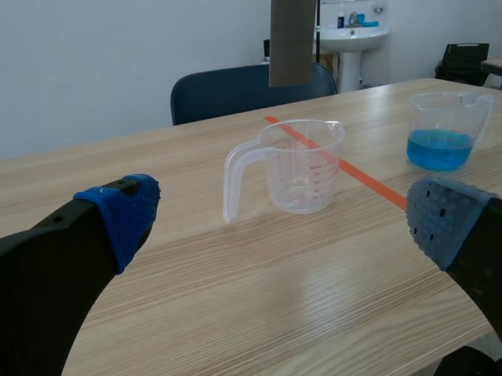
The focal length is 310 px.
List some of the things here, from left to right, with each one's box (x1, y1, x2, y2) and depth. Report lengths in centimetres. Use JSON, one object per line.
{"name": "dark blue chair", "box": [171, 63, 336, 125], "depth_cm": 77.7}
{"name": "clear plastic measuring cup", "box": [224, 120, 345, 222], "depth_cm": 30.2}
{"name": "orange tape strip", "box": [264, 116, 406, 211], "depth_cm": 39.1}
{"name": "white pedestal sink", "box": [320, 26, 390, 92], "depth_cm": 229.5}
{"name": "white bottle", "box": [337, 2, 344, 29], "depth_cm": 252.9}
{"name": "measuring cup with blue liquid", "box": [407, 92, 494, 171], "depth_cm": 37.9}
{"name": "black chair", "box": [435, 44, 489, 86], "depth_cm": 213.8}

